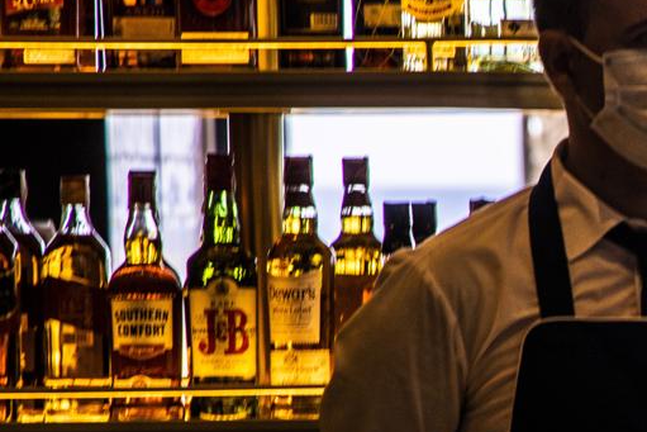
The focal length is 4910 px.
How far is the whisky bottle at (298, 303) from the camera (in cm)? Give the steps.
Opposite edges: (298, 155), (298, 419)
Real size ~ 29.4 cm
Size in pixels = 419 - 155 = 264 px
Depth = focal length * real size / size in pixels = 4910 * 29.4 / 264 = 546.8 cm
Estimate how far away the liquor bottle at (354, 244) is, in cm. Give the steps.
Opposite edges: (347, 156), (350, 318)
Real size ~ 18.3 cm
Size in pixels = sqrt((350 - 347)**2 + (318 - 156)**2) = 162 px
Depth = focal length * real size / size in pixels = 4910 * 18.3 / 162 = 554.6 cm
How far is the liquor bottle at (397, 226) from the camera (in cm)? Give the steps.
Opposite edges: (391, 201), (391, 258)
Real size ~ 6.4 cm
Size in pixels = 258 - 201 = 57 px
Depth = focal length * real size / size in pixels = 4910 * 6.4 / 57 = 551.3 cm
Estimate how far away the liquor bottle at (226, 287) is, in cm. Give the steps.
Opposite edges: (218, 152), (224, 420)
Real size ~ 29.8 cm
Size in pixels = sqrt((224 - 218)**2 + (420 - 152)**2) = 268 px
Depth = focal length * real size / size in pixels = 4910 * 29.8 / 268 = 546.0 cm
